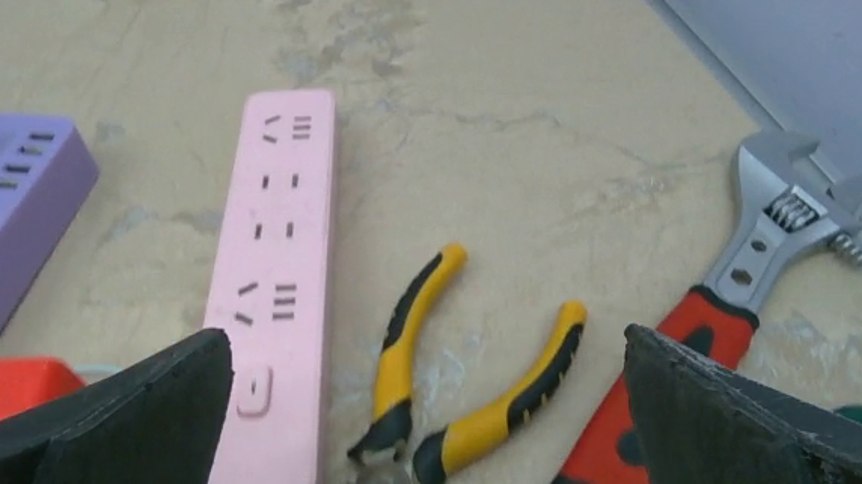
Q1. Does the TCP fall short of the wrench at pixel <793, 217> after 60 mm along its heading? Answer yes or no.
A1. Yes.

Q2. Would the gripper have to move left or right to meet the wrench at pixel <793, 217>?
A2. Right.

